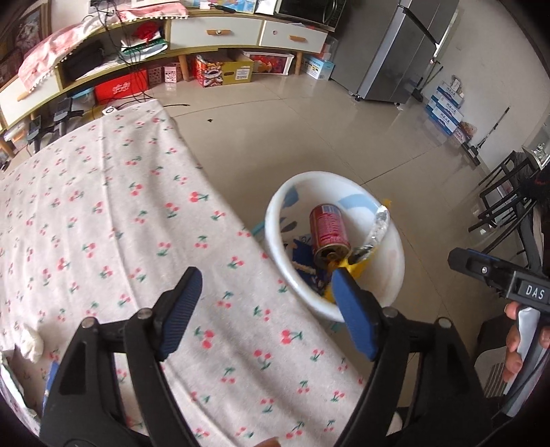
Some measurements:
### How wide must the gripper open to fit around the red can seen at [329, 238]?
Somewhere near 1.8 inches.

